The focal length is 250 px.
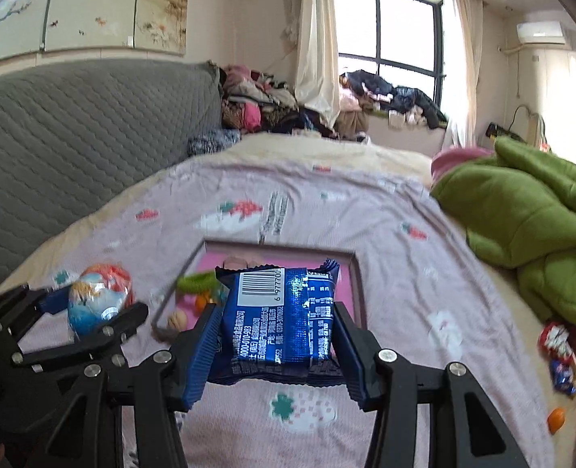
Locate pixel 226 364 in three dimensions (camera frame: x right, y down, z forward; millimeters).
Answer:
(-26, 55, 93)

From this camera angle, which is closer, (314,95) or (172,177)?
(172,177)

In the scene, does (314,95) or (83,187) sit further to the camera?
(314,95)

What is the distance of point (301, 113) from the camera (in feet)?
6.09

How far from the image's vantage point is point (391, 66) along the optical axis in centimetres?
255.2

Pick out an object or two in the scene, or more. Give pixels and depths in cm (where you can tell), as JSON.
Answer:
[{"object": "window", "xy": [404, 30]}, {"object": "blue packet", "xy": [282, 321], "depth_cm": 10.1}]

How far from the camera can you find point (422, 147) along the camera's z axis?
97.16 inches

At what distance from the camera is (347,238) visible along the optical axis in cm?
54.6

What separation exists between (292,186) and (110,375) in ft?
2.41

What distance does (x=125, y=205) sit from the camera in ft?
2.15

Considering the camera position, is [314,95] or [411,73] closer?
[314,95]

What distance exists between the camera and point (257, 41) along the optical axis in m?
2.10

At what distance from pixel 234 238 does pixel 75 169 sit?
2.045 feet

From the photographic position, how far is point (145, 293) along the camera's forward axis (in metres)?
0.37

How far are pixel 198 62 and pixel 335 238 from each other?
6.065ft

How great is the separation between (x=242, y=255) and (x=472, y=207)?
64.7 centimetres

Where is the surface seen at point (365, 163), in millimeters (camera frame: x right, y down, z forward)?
(372, -337, 1121)

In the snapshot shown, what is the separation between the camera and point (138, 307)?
5.60 inches
